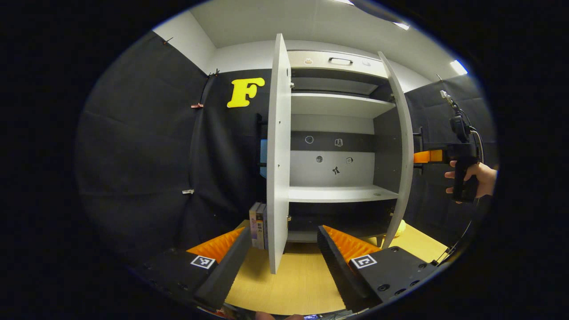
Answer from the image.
Operator: how far away is point (x=389, y=191) from the camera in this shot
a: 514 millimeters b: 904 millimeters
Robot: a
Operator: Depth of point (x=174, y=216) from the viewer?
a: 2400 millimeters b: 1273 millimeters c: 358 millimeters d: 675 millimeters
Robot: d
Operator: Say which is more distant from the camera: point (x=388, y=208) or point (x=299, y=114).
a: point (x=388, y=208) b: point (x=299, y=114)
Robot: b
